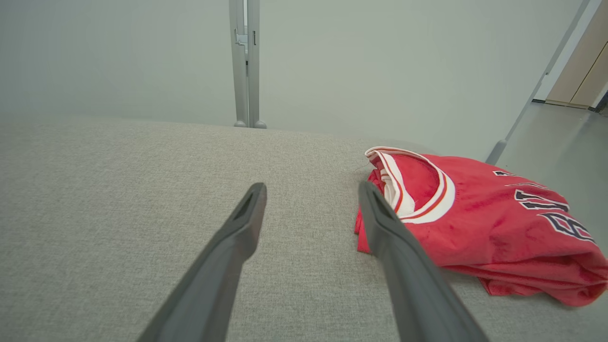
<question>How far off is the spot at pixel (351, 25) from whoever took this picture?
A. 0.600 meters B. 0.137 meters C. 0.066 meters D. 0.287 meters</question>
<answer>A</answer>
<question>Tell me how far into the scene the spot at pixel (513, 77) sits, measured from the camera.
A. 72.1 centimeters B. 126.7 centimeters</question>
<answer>A</answer>
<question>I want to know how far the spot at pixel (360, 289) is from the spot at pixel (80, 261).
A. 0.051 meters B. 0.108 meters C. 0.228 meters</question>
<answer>C</answer>
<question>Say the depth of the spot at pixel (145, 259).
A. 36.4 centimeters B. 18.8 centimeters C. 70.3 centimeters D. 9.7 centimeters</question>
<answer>B</answer>
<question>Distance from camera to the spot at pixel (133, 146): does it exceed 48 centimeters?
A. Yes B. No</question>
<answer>B</answer>
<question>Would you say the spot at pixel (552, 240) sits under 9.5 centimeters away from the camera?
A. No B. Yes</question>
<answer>A</answer>
